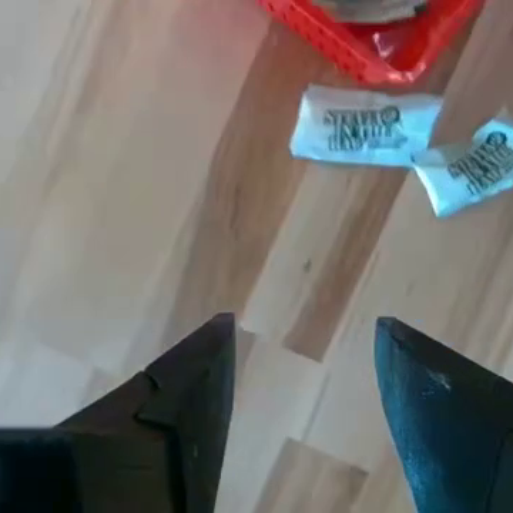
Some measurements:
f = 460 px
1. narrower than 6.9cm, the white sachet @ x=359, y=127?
Yes.
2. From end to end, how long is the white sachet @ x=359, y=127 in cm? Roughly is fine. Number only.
6
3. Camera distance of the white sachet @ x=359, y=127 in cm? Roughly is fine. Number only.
21
